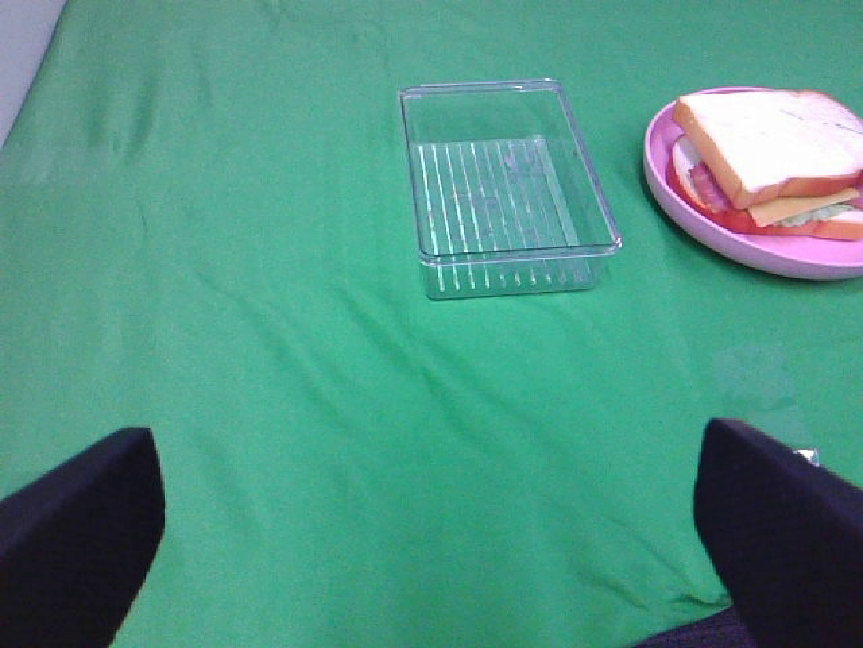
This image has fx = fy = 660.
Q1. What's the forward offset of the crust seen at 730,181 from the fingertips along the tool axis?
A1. 369 millimetres

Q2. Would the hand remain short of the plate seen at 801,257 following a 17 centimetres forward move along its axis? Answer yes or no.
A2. yes

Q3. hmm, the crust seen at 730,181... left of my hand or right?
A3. right

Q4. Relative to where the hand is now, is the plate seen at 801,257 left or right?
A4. right

